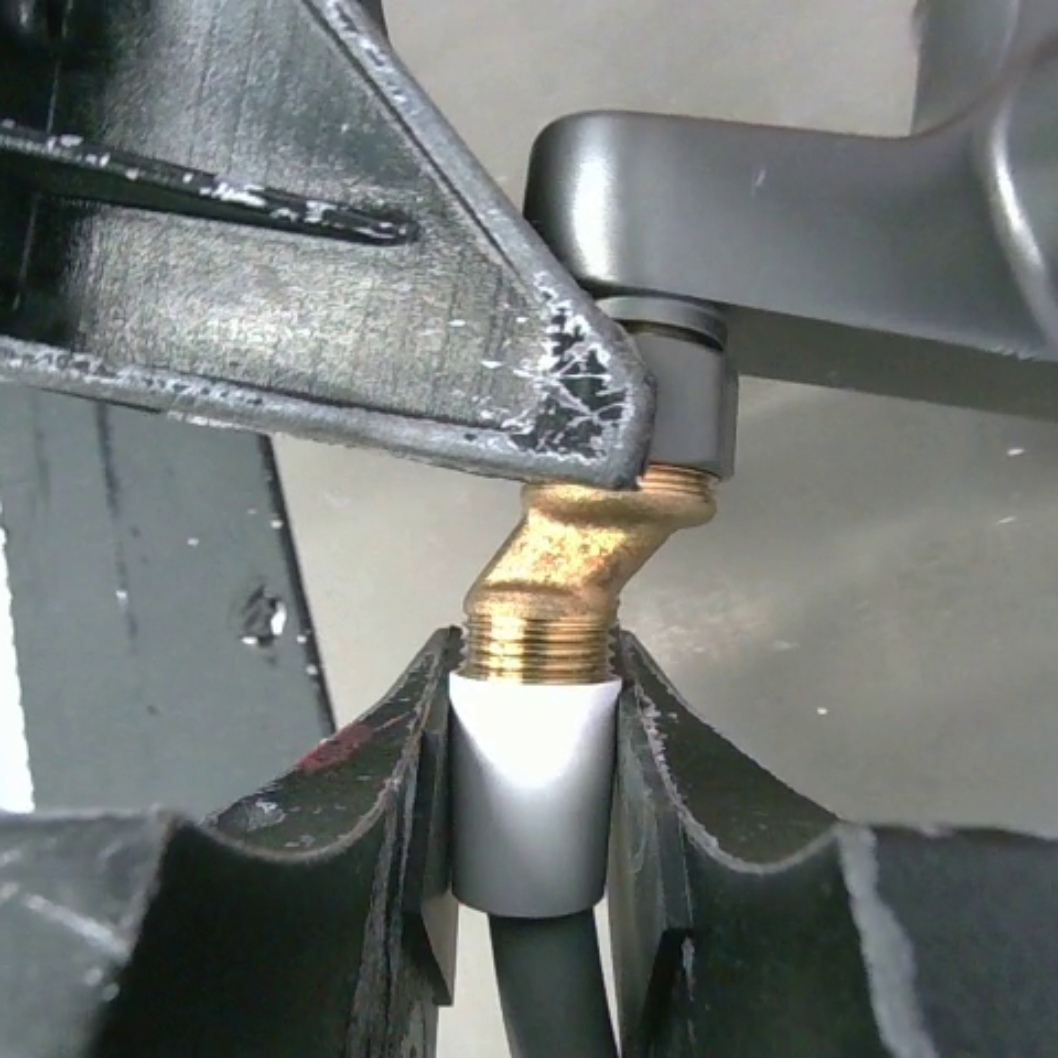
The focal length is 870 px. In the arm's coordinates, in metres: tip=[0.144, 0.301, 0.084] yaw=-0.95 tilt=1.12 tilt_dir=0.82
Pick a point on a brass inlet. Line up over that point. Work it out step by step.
Brass inlet: at (543, 607)
Spot straight below the gripper: (650, 673)
Error right in the image: about 0.018 m (measured in the arm's xy plane; from this camera angle, the point appears left of the landing spot)
Error up in the image: about 0.002 m
Image right, in the arm's axes = (cos(yaw), sin(yaw)) = (cos(-0.95), sin(-0.95)) = (0.582, -0.813)
Image up, in the arm's axes = (-sin(yaw), cos(yaw)) = (0.813, 0.582)
Move = error right * image right + error up * image up = 0.018 * (0.582, -0.813) + 0.002 * (0.813, 0.582) = (0.012, -0.013) m
Goal = tip + move = (0.144, 0.301) + (0.012, -0.013) = (0.156, 0.288) m
Distance to move = sqrt(0.012^2 + (-0.013)^2) = 0.018 m
Lined up already (within 0.02 m)? 0.018 < 0.02, so yes
